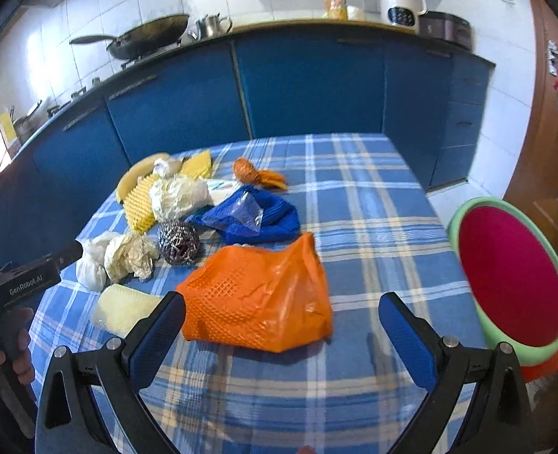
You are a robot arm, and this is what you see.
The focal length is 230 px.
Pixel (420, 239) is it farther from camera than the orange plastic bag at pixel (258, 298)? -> yes
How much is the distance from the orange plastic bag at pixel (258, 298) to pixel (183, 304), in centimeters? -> 4.3 cm
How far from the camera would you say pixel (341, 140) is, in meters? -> 0.376 m
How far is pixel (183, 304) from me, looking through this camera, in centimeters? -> 10.9 cm
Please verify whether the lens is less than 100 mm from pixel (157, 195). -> no
